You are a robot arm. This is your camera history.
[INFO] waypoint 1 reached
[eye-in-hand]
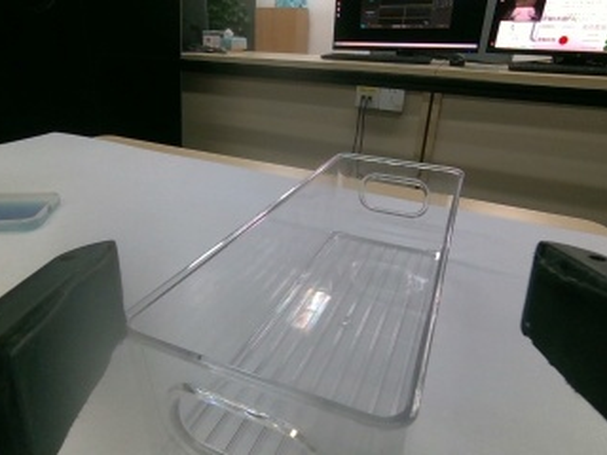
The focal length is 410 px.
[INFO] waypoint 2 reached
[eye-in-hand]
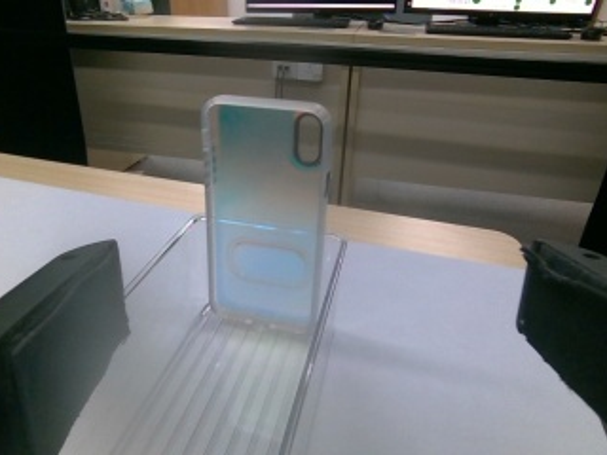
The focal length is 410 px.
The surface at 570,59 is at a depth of 91.7 centimeters.
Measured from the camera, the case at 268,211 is 25.0 centimeters away.
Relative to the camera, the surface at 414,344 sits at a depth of 27.3 centimeters.
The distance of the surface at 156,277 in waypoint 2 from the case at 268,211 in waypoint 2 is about 8.0 centimeters.
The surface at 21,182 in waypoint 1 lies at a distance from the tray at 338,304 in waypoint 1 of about 40.6 centimeters.
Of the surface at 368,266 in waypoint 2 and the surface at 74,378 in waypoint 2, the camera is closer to the surface at 74,378 in waypoint 2.
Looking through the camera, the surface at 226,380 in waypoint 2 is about 24.1 centimeters away.
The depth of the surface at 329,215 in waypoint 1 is 34.5 centimeters.
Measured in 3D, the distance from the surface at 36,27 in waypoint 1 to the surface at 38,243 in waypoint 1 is 88.9 centimeters.
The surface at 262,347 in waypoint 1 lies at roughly 23.8 centimeters from the camera.
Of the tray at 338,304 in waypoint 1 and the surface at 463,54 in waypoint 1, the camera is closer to the tray at 338,304 in waypoint 1.
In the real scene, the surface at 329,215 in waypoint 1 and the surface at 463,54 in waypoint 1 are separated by 159.6 centimeters, point to point.
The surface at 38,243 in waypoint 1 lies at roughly 33.5 centimeters from the camera.
